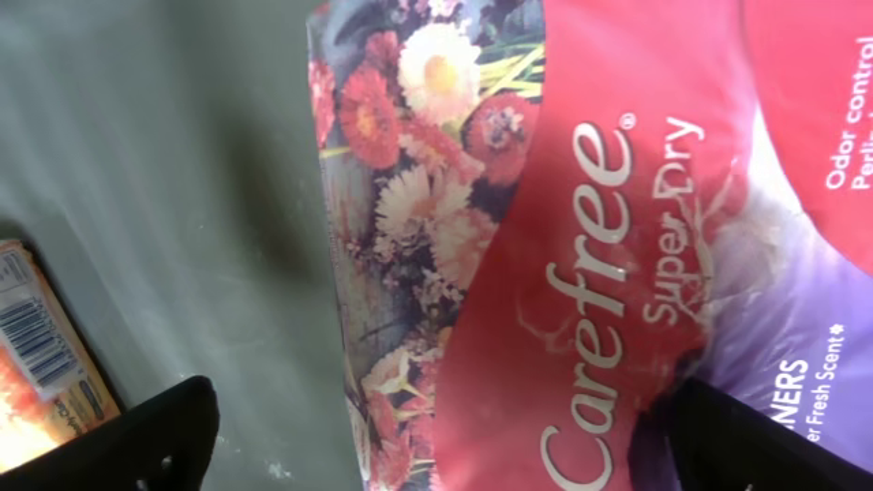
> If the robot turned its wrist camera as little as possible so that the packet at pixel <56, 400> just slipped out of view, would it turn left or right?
right
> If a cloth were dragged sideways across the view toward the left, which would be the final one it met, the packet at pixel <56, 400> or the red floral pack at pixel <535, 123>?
the packet
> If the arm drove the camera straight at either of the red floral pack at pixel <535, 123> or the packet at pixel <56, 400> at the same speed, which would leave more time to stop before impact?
the packet
